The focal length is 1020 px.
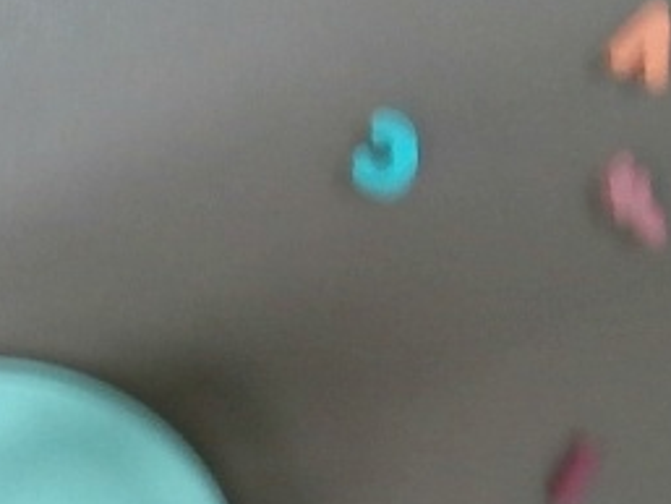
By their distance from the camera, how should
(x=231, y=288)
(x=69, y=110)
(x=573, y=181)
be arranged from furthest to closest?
(x=573, y=181), (x=231, y=288), (x=69, y=110)

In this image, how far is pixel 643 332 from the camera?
0.423 m

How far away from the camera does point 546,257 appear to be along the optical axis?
0.408 metres

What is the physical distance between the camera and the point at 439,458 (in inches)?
16.14

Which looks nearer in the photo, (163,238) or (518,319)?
(163,238)

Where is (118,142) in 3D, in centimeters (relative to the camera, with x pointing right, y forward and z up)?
(-7.8, 36.1, 3.9)

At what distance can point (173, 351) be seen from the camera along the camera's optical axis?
376mm

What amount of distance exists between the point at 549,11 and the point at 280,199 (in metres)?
0.117

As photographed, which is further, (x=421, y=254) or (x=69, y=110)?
(x=421, y=254)

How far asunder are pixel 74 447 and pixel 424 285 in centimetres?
14.6

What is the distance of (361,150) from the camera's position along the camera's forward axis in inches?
15.04

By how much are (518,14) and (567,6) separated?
18 millimetres

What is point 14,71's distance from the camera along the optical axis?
0.348 meters

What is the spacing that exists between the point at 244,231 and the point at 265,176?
0.021m

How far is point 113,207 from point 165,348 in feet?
0.185

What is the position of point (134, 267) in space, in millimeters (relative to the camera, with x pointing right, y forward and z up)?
(-74, 368, -6)

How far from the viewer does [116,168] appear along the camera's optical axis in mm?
362

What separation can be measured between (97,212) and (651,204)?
20.7cm

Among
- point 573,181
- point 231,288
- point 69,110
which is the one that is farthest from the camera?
point 573,181

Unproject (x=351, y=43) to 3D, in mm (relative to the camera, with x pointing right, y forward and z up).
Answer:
(4, 377, 73)

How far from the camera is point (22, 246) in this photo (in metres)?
0.356

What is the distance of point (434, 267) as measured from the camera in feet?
1.304

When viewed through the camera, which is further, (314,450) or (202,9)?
(314,450)
